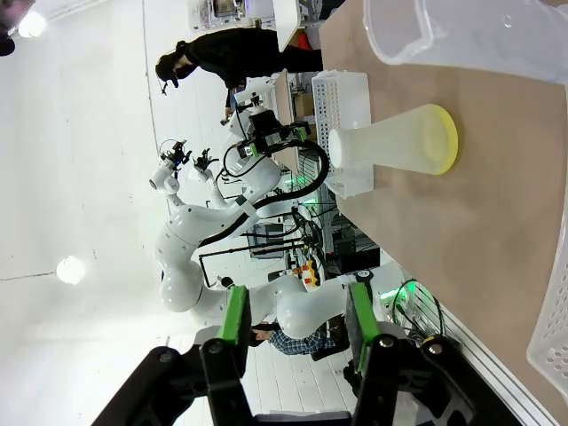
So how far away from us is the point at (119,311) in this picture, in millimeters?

approximately 4419 millimeters

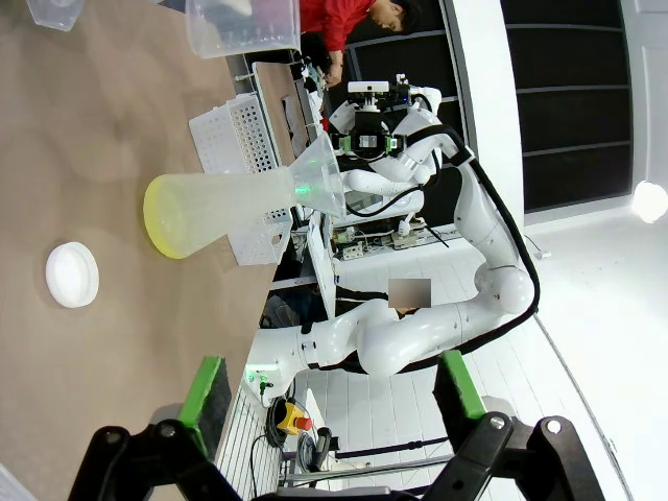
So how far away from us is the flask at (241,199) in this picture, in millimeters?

approximately 400 millimeters

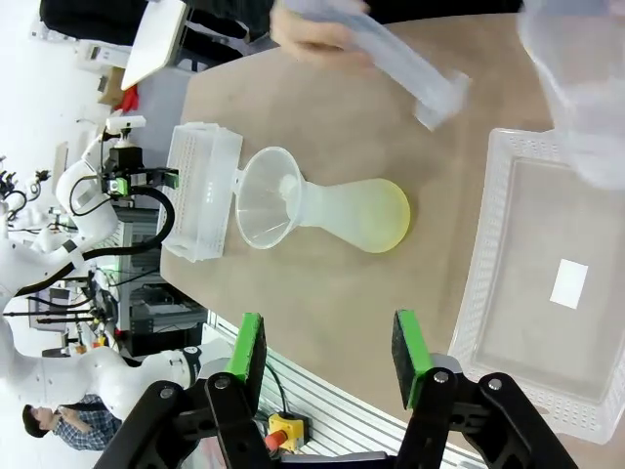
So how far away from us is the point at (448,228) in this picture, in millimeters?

approximately 432 millimeters

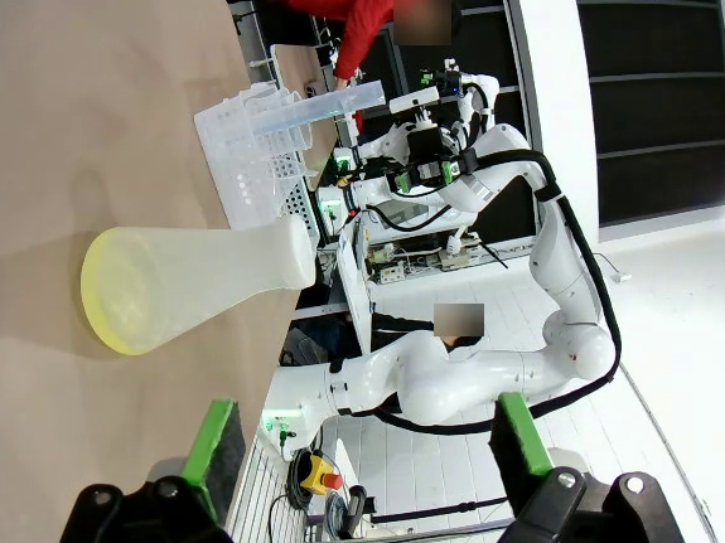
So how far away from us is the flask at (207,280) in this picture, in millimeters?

approximately 301 millimeters

